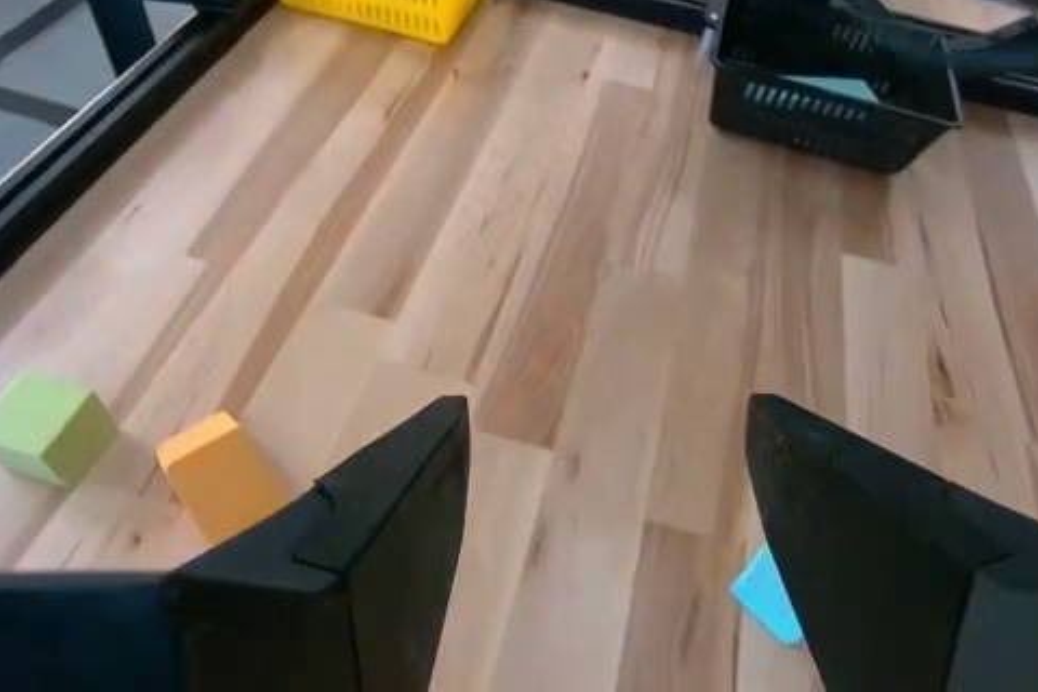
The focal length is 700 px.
### Distance from the teal block at pixel (757, 587) to the light green cube at pixel (46, 429) (centimetres)? No need to be exact. Digits only.
27

### I need the width of the light green cube at pixel (46, 429). Report lengths in centimetres. No need to be exact. Digits only.
4

### What's the distance to the orange block at pixel (225, 478) from the camera position (centimetres)? No need to be exact. Digits only.
26

